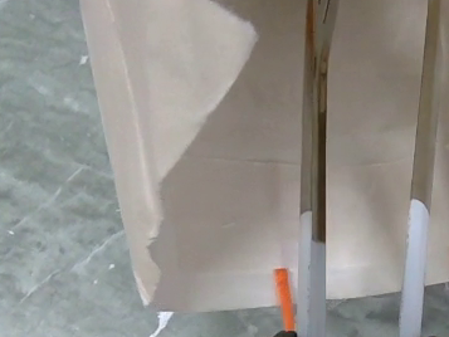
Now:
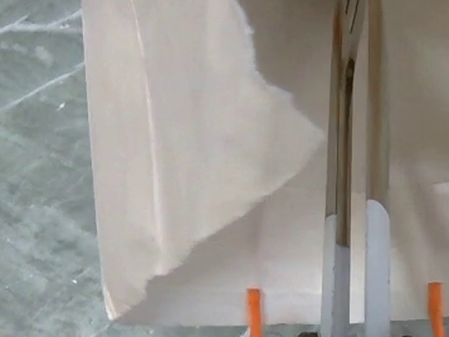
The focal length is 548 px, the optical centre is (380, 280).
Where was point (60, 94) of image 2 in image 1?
out of view
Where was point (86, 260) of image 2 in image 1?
[22, 210]
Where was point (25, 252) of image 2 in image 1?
out of view
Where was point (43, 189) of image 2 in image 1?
out of view
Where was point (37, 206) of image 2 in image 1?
out of view
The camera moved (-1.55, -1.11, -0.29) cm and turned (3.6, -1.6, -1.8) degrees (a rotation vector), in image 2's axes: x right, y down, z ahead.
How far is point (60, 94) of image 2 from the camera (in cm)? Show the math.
Same point in image 1: out of view, so can't triangulate
Estimated depth ≈ 23.7 cm
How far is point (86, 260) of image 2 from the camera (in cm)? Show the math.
Same point in image 1: (22, 210)
Lens distortion: too large to triangulate
Estimated depth ≈ 23.5 cm
